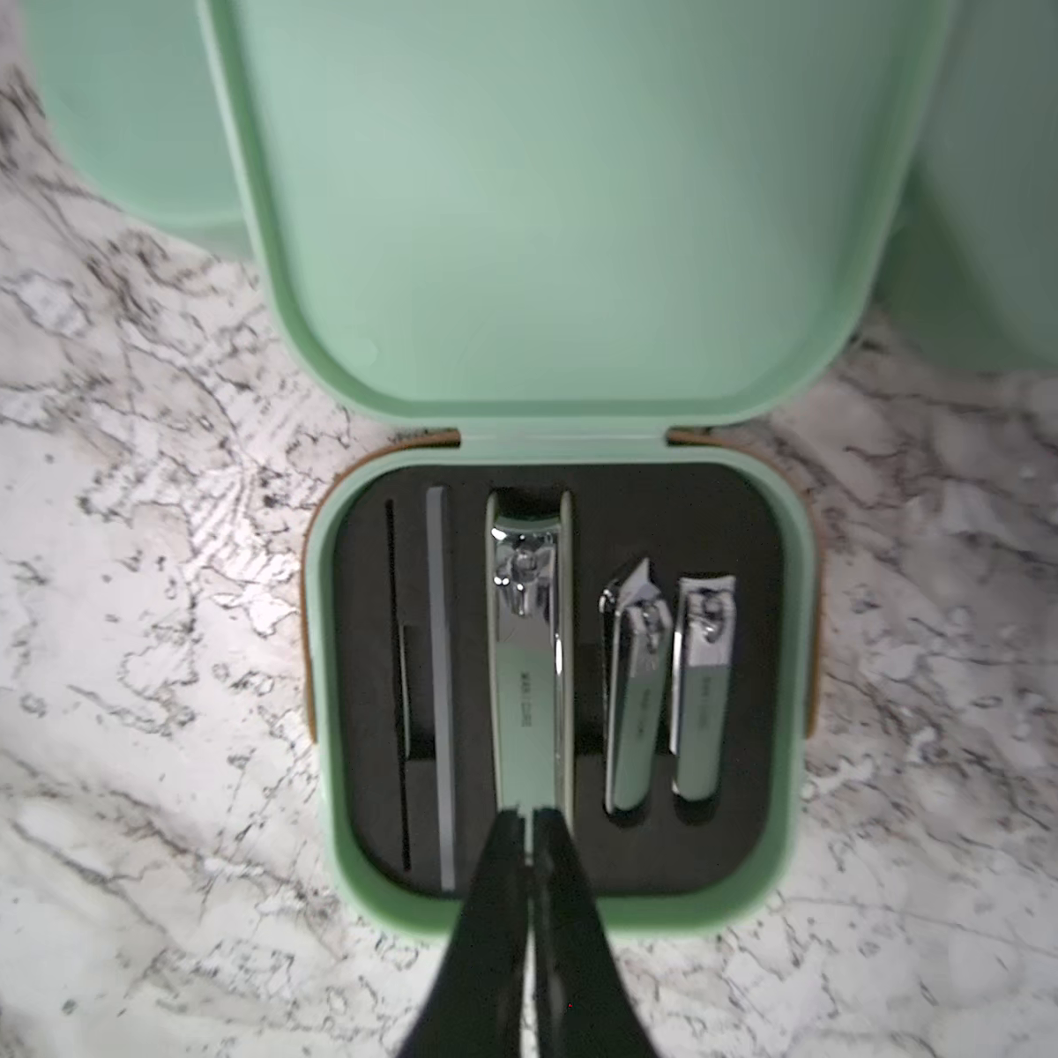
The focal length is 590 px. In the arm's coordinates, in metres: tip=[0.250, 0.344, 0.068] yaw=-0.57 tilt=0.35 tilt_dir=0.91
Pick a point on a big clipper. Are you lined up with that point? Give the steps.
Big clipper: at (526, 659)
Going straight down, the gripper lands at: (530, 728)
Gap right in the image ~ -0.001 m
Gap up in the image ~ 0.016 m
Image right, in the arm's axes = (cos(yaw), sin(yaw)) = (cos(-0.57), sin(-0.57)) = (0.842, -0.540)
Image up, in the arm's axes = (-sin(yaw), cos(yaw)) = (0.540, 0.842)
Move = gap right * image right + gap up * image up = -0.001 * (0.842, -0.540) + 0.016 * (0.540, 0.842) = (0.008, 0.014) m
Goal = tip + move = (0.250, 0.344) + (0.008, 0.014) = (0.258, 0.358) m
Length of the move = sqrt(0.008**2 + 0.014**2) = 0.016 m
Lined up (within 0.02 m)? 0.016 < 0.02, so yes
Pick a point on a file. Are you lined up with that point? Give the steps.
File: at (440, 686)
Going straight down, the gripper lands at: (530, 728)
Gap right in the image ~ -0.021 m
Gap up in the image ~ 0.009 m
Image right, in the arm's axes = (cos(yaw), sin(yaw)) = (cos(-0.57), sin(-0.57)) = (0.842, -0.540)
Image up, in the arm's axes = (-sin(yaw), cos(yaw)) = (0.540, 0.842)
Move = gap right * image right + gap up * image up = -0.021 * (0.842, -0.540) + 0.009 * (0.540, 0.842) = (-0.013, 0.019) m
Goal = tip + move = (0.250, 0.344) + (-0.013, 0.019) = (0.237, 0.363) m
Length of the move = sqrt((-0.013)**2 + 0.019**2) = 0.023 m
Lined up (within 0.02 m)? 0.023 >= 0.02, so no
